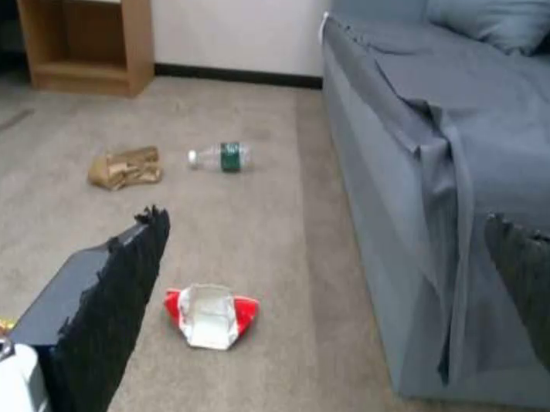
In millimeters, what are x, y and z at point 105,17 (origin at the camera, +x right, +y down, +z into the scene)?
(-740, -619, 1715)

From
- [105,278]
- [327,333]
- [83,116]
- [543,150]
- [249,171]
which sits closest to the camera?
[105,278]

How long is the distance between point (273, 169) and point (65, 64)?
103.8 centimetres

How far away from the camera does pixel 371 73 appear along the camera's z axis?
71.2 cm

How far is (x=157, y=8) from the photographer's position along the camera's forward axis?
176.3 cm

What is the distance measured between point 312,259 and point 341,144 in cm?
31.0

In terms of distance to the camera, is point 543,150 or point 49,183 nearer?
point 543,150

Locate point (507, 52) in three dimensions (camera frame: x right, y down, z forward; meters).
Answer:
(0.635, -0.313, 1.007)

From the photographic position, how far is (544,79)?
0.732 meters

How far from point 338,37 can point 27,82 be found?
1330mm

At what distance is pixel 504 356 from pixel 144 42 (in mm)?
1662

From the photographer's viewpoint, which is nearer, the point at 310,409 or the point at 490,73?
the point at 310,409

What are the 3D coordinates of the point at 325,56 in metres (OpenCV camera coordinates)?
(0.185, -0.402, 1.369)

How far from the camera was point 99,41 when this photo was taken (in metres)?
1.745

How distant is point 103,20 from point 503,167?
5.785 ft

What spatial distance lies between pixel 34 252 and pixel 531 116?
0.888 meters

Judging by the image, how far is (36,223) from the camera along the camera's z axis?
2.810ft

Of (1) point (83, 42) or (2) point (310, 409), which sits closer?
(2) point (310, 409)

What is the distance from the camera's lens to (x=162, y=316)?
66.1cm

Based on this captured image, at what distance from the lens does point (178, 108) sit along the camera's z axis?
151.0 centimetres

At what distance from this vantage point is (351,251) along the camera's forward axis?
2.757 ft

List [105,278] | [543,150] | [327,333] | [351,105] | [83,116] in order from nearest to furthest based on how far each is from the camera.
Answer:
1. [105,278]
2. [543,150]
3. [327,333]
4. [351,105]
5. [83,116]

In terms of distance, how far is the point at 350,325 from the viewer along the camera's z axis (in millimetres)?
665
